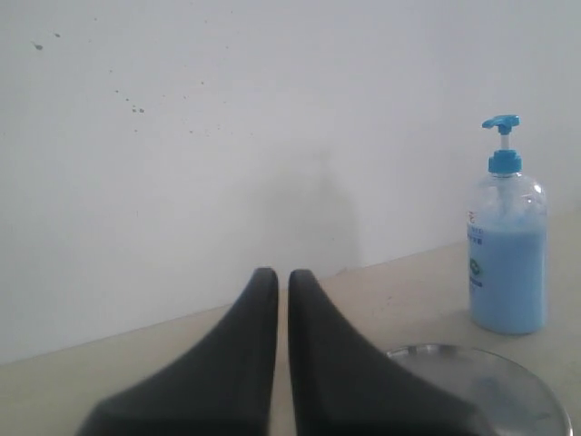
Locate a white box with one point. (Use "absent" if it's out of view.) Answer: absent
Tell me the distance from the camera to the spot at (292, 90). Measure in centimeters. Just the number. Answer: 56.9
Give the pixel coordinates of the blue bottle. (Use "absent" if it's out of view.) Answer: (508, 250)
